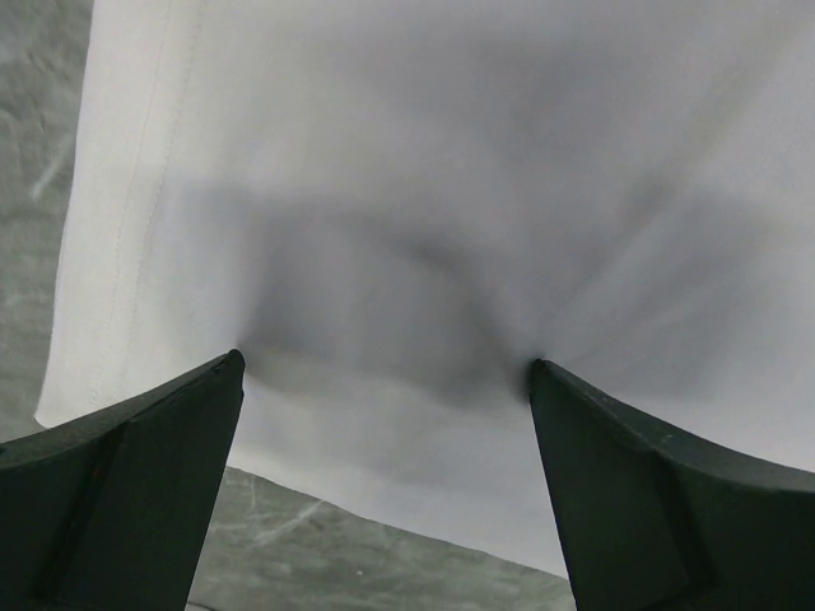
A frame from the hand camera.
Q: Ignoring left-right and up-down, how far ahead of the fingers along the tool axis is the white t-shirt at (400,200)?
A: 1.9 centimeters.
Q: How far to the left or right of where the gripper is pointing is the white t-shirt at (400,200)?
A: 0.4 centimeters right.
